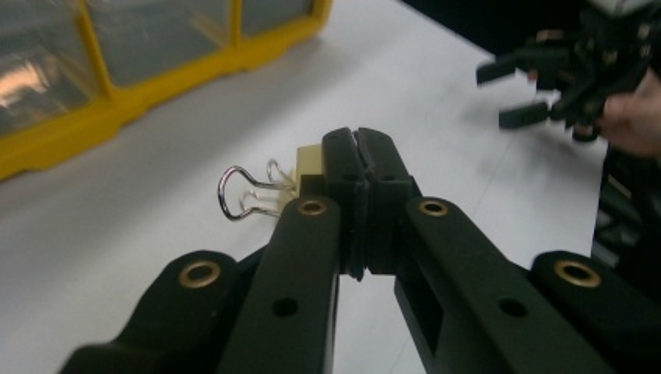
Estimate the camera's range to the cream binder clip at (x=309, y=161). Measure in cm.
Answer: 11.5cm
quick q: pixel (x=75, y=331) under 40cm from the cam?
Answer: yes
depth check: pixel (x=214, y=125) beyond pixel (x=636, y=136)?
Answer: no
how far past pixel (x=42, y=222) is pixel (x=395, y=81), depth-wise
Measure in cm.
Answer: 19.7cm
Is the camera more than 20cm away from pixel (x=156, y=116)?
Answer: yes
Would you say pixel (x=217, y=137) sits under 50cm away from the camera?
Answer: yes
